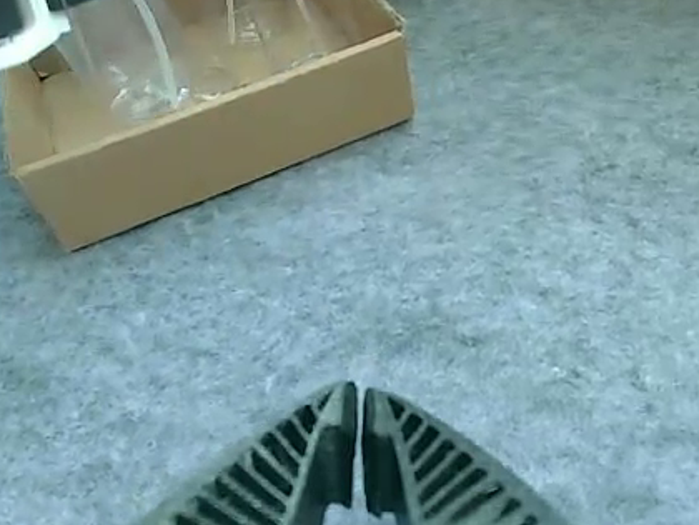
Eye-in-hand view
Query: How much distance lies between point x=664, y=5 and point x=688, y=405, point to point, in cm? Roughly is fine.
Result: ~22 cm
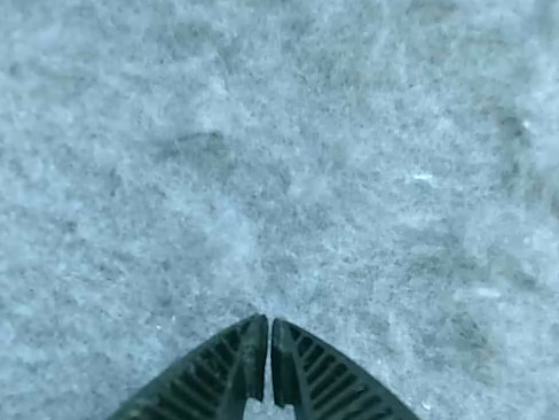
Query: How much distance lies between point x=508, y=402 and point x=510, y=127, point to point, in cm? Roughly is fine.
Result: ~7 cm
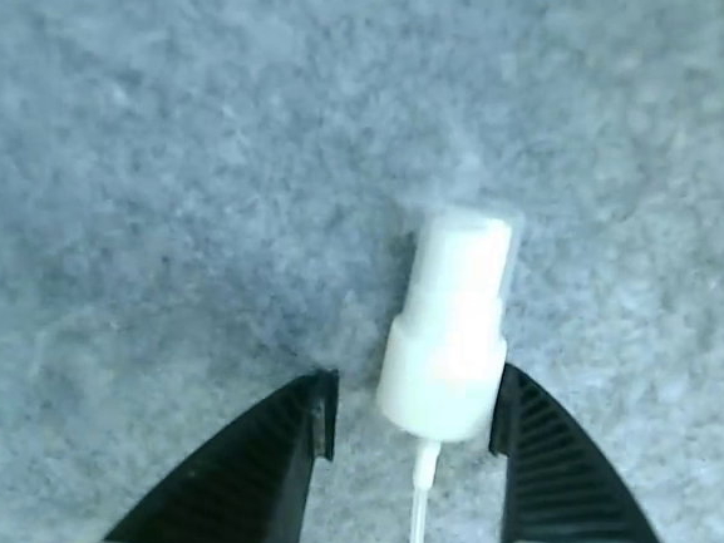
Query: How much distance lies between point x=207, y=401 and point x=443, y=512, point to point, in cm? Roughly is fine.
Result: ~6 cm
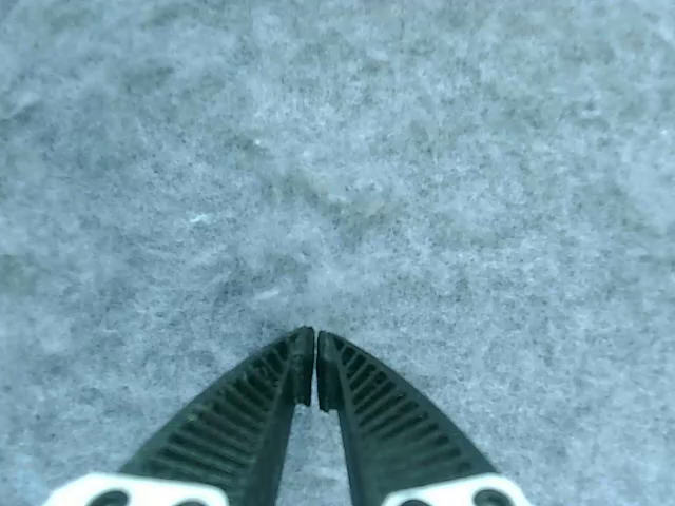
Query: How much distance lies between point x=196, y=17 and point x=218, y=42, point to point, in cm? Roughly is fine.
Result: ~1 cm
